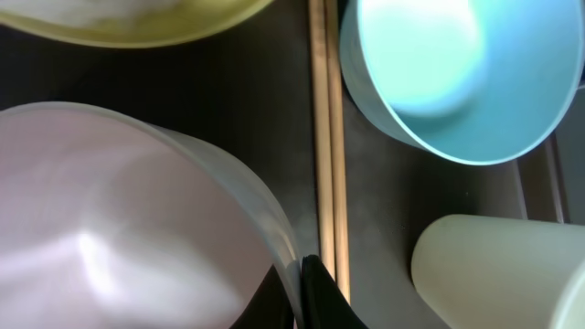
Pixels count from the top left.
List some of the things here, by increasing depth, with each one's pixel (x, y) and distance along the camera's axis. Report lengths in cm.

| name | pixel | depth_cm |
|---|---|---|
| white cup | [475, 272] | 12.8 |
| yellow bowl | [190, 20] | 13.3 |
| wooden chopstick | [317, 90] | 15.9 |
| wooden chopstick | [335, 79] | 16.0 |
| light blue cup | [477, 82] | 17.4 |

